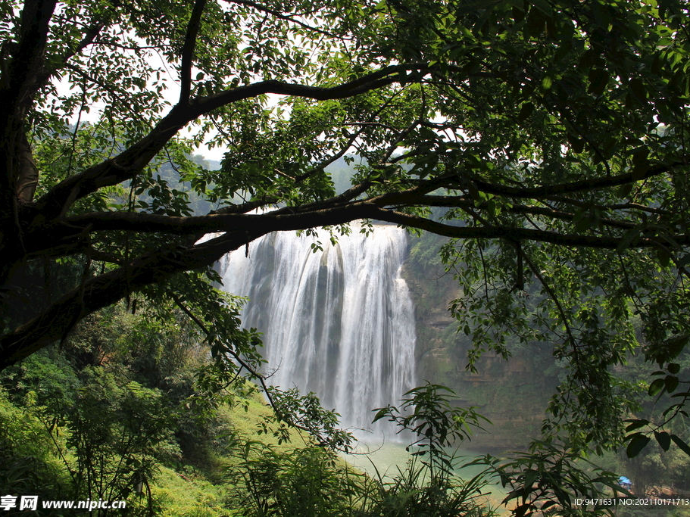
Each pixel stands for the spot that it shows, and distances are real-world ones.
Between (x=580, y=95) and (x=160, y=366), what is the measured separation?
445 inches

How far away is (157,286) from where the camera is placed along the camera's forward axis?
11.6 feet

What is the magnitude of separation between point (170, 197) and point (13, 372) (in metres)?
7.53

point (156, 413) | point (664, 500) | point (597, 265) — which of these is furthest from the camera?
point (664, 500)

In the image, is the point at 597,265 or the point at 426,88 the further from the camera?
the point at 426,88

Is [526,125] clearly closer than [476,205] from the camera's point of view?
No

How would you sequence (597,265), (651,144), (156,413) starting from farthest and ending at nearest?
(597,265) > (156,413) > (651,144)

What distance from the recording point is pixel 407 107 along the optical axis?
553 centimetres

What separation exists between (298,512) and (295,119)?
14.5 ft

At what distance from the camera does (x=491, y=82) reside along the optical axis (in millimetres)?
3544

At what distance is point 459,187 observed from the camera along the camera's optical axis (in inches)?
95.0

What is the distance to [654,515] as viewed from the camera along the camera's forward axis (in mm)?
13988

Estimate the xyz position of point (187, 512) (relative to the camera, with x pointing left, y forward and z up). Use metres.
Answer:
(2.19, 6.29, -3.55)

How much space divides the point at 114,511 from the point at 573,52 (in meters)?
4.10

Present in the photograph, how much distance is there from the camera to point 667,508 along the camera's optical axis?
14.2m

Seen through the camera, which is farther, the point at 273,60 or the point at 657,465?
the point at 657,465

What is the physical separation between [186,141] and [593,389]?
5777 millimetres

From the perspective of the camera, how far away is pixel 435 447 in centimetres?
262

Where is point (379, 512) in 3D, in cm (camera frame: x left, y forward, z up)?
(-18, 232, -132)

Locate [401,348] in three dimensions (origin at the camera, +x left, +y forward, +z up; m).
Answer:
(-2.76, 22.00, -4.43)

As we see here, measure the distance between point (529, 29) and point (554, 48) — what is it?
2.80 ft

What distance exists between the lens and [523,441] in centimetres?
2034

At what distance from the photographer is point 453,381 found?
22.8 m
